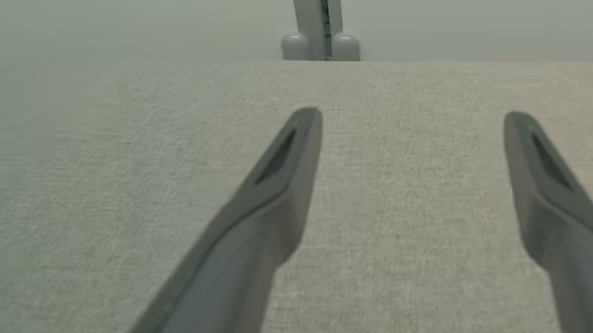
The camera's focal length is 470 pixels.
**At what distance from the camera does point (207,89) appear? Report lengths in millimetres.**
350 mm

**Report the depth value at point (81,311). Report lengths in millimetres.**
221 mm

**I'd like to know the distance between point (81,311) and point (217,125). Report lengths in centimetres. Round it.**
12 cm

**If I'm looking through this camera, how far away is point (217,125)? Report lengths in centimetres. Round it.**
31 cm

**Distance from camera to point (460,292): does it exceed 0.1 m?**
yep

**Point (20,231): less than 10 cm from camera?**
nope

